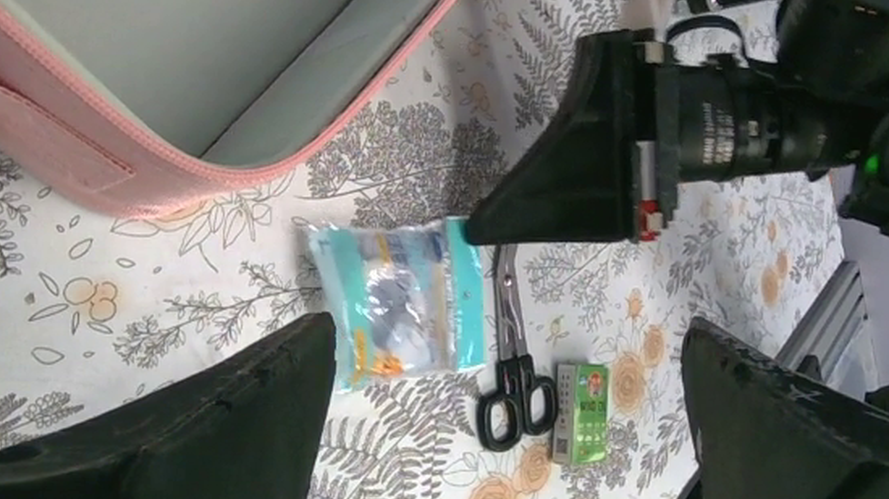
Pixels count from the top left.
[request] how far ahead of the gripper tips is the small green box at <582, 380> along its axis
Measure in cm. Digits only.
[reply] 12.1
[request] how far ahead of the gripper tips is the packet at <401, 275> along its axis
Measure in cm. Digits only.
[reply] 11.4
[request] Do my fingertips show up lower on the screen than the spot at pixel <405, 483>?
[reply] no
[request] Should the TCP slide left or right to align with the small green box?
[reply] right
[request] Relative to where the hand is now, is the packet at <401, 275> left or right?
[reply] left
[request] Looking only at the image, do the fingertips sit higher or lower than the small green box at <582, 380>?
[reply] higher
